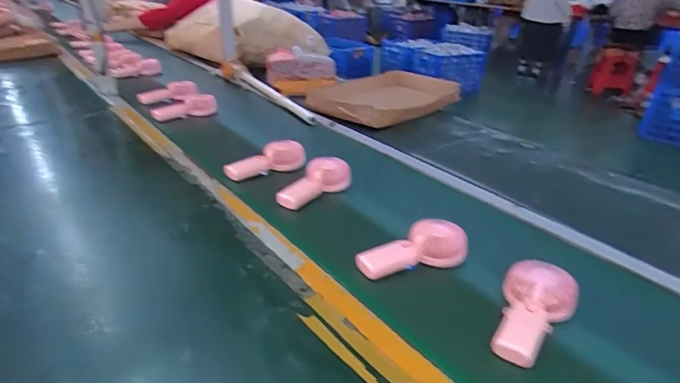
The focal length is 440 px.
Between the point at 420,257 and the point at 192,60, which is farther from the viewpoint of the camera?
the point at 192,60

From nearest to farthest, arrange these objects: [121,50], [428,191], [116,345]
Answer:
[116,345] < [428,191] < [121,50]

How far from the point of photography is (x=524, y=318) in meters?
0.558

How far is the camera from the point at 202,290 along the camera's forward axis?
61.7 centimetres

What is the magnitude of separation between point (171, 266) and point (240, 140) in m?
0.615

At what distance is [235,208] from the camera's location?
2.637 ft

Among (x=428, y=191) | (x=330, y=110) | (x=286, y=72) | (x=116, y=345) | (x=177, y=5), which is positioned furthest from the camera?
(x=177, y=5)

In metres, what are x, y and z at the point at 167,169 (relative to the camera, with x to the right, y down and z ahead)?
(-0.383, -0.049, 0.964)

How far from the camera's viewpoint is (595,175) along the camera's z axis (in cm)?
101.3

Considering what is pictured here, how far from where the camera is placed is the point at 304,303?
0.592 m

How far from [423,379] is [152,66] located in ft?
5.114

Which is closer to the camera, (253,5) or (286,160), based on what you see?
(286,160)

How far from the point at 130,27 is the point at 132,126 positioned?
1.304m

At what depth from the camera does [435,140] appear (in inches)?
48.02

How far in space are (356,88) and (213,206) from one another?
90.0cm

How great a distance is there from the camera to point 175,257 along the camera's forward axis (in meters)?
0.680

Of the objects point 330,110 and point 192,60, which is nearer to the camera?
point 330,110

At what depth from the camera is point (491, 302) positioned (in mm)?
650

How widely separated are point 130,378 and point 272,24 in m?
1.531

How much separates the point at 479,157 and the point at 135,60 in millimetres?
1269

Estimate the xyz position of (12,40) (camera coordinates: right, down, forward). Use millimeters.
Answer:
(-1348, -620, 1793)

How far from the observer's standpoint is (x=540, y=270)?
629mm

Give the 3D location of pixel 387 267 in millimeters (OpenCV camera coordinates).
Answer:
(72, 116, 662)
